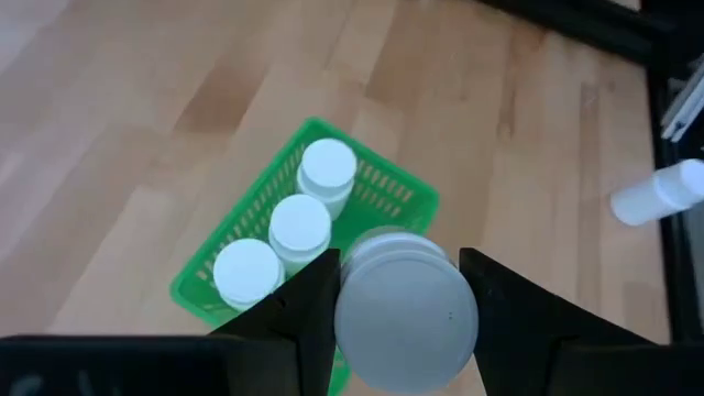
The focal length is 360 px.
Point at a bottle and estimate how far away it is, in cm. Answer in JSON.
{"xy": [326, 172], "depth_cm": 22.7}
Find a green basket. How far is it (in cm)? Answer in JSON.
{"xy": [392, 198], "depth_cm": 27.6}
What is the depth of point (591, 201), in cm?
35.8
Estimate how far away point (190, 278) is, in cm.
20.8
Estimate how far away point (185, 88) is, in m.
0.316
